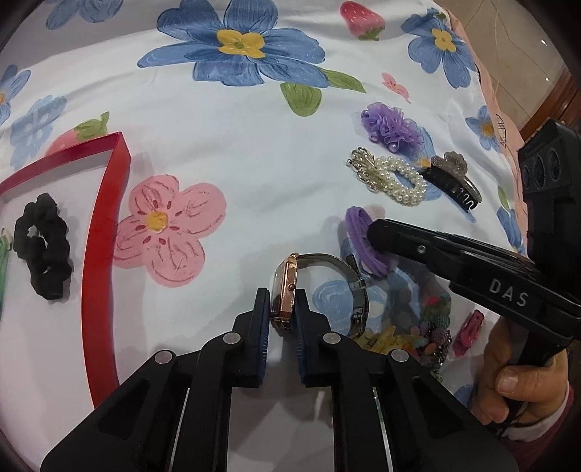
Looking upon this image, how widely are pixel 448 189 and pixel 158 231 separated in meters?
0.30

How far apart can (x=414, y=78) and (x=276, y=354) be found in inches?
22.69

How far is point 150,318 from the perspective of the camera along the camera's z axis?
0.10m

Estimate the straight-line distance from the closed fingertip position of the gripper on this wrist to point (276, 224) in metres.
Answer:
0.05

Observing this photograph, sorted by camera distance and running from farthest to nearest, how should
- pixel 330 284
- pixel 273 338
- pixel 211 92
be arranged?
pixel 211 92 → pixel 330 284 → pixel 273 338

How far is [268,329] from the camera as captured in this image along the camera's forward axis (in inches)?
3.70

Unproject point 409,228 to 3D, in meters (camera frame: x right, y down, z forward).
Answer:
(0.078, -0.006, 0.120)

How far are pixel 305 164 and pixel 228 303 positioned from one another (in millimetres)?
119

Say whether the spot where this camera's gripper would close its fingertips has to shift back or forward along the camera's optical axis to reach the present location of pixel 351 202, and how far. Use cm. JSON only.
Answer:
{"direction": "forward", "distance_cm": 3.5}

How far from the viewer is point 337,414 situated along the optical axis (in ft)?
0.16

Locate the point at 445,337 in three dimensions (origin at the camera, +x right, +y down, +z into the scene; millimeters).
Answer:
(126, 75, 123)

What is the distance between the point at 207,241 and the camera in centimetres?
13.0

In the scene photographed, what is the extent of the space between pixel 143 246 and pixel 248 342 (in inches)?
3.55

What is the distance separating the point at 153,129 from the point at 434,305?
0.27 metres

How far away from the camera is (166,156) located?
14.7cm

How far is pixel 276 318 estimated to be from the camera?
4.32 inches

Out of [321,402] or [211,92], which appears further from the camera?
[211,92]

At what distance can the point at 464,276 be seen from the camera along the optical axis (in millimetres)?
76

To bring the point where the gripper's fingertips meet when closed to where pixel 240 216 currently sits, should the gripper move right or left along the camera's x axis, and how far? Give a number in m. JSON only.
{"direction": "left", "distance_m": 0.025}

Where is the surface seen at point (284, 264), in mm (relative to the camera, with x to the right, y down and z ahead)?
(3, 14, 122)

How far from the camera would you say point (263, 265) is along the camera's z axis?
0.430ft

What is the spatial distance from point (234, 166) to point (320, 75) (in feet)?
0.76

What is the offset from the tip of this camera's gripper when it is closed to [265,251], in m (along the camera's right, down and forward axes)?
(-0.008, -0.027, 0.004)

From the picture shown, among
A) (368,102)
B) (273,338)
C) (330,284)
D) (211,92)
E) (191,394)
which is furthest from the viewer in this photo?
(368,102)

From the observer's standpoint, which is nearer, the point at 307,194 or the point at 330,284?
the point at 330,284

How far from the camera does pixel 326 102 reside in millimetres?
220
